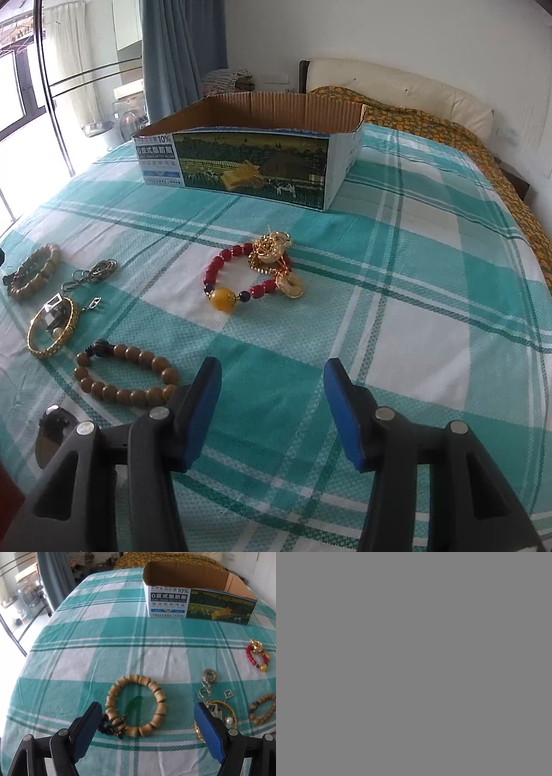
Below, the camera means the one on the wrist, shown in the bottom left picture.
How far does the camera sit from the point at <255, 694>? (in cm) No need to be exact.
It's roughly 17 centimetres from the lens.
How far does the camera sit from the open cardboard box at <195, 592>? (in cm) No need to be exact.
It's roughly 24 centimetres from the lens.
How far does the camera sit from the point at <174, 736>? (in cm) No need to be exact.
It's roughly 16 centimetres from the lens.
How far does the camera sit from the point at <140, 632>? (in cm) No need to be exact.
It's roughly 28 centimetres from the lens.
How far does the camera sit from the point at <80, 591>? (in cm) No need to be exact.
It's roughly 46 centimetres from the lens.
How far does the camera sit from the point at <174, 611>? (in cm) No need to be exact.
It's roughly 28 centimetres from the lens.
